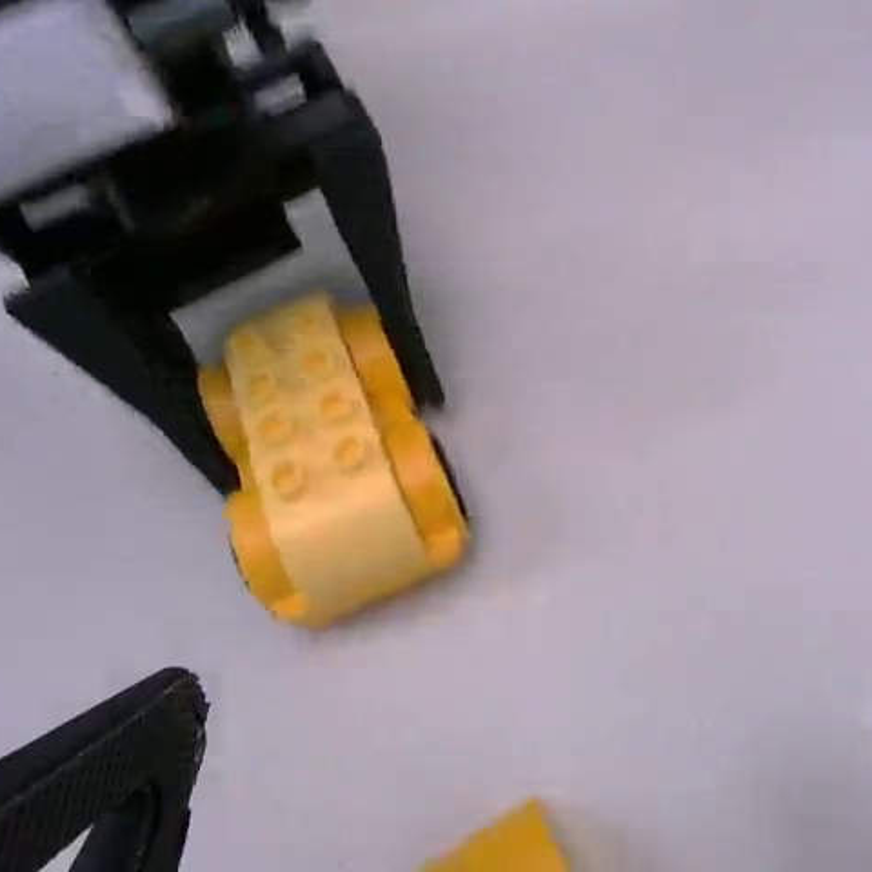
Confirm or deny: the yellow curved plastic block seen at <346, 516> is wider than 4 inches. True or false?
false

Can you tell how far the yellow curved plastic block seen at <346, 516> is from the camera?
7 inches

